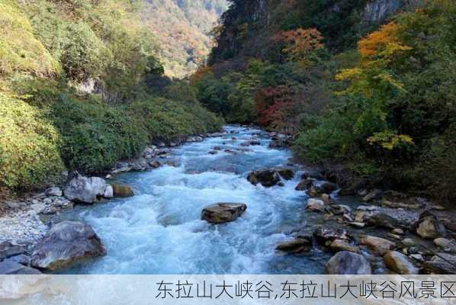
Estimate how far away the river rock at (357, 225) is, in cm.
614.8
